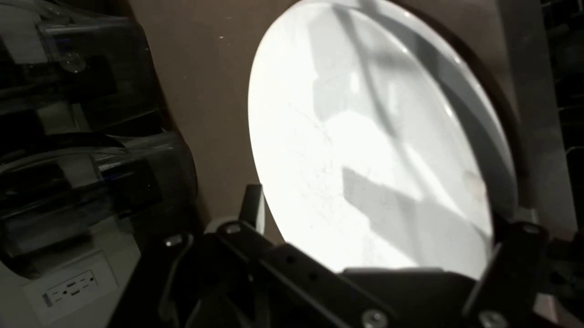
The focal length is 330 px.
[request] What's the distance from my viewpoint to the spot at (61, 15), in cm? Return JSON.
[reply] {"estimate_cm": 46.3}
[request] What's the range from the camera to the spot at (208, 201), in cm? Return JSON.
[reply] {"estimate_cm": 53.6}
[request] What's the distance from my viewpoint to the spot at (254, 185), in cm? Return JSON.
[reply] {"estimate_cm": 15.2}
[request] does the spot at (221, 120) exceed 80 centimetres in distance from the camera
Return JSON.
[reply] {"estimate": false}
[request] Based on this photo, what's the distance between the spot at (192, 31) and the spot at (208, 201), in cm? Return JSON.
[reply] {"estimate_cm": 26.9}
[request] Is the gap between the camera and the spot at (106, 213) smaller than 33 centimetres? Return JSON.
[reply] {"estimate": false}
